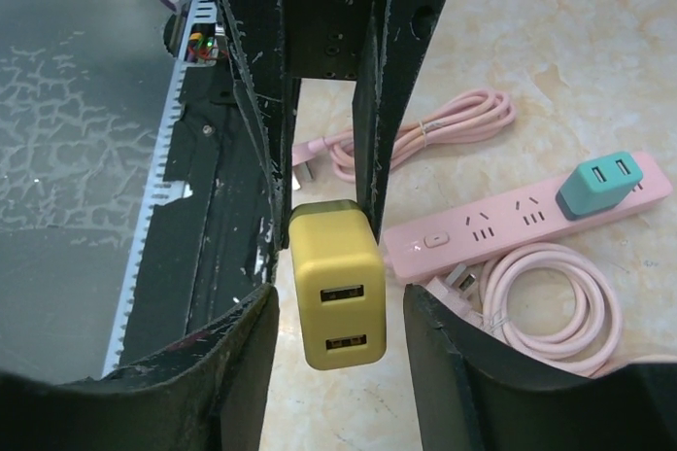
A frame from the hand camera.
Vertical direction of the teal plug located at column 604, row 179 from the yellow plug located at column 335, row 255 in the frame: up
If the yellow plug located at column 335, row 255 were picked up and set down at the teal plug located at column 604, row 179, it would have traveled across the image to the right.
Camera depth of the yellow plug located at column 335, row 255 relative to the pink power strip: closer.
